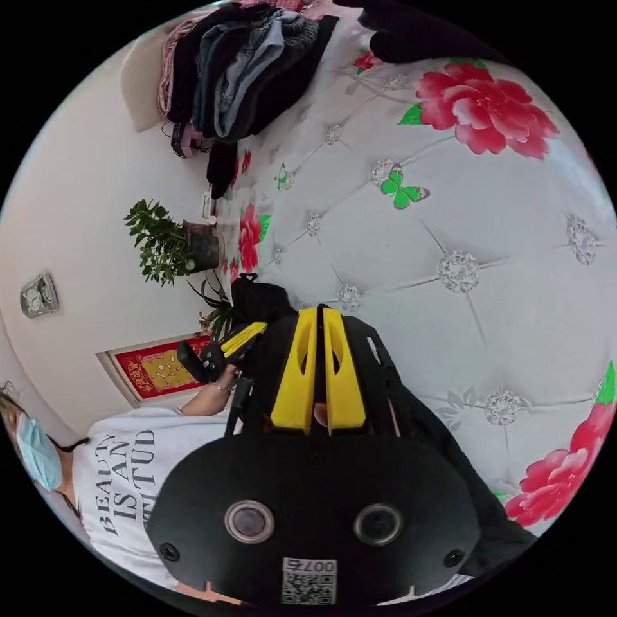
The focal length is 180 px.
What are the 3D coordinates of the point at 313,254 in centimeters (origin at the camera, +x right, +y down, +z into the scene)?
(1.0, -8.1, 24.0)

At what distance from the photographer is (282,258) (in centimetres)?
31.3

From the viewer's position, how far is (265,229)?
0.359m

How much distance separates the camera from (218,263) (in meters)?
0.764

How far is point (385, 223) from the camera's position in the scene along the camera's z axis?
14.7cm

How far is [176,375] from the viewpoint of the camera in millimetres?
1422

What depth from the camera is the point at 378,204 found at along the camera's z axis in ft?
0.486

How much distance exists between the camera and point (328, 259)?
217mm

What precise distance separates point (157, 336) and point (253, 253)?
122.0 centimetres

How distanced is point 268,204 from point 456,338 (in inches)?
15.11

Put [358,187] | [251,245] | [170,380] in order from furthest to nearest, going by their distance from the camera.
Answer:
[170,380], [251,245], [358,187]

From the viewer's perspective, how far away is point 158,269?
0.608 m

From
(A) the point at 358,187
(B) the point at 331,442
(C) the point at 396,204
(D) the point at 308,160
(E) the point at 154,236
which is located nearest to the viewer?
(B) the point at 331,442

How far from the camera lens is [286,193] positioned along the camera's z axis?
27.2 cm

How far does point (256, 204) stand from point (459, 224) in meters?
0.422

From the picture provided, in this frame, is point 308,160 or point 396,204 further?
point 308,160

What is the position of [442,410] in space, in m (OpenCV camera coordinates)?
(0.119, 0.084, 0.118)

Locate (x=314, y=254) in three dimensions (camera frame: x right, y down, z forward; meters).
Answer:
(0.011, -0.081, 0.239)

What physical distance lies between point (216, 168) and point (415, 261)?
776mm

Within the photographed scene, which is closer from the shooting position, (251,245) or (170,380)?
(251,245)

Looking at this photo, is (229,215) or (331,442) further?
(229,215)

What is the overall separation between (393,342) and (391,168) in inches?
6.59

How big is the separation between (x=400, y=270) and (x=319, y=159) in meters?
0.195
